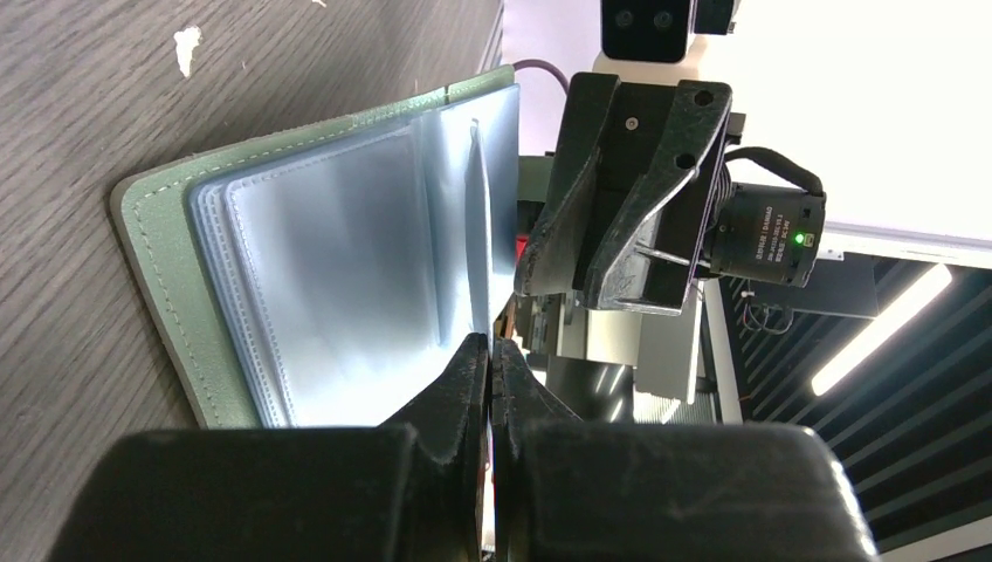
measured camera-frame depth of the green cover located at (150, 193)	91 mm
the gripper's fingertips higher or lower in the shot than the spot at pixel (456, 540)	higher
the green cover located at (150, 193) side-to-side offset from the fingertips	60 mm to the left
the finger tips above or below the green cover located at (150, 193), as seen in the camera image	below
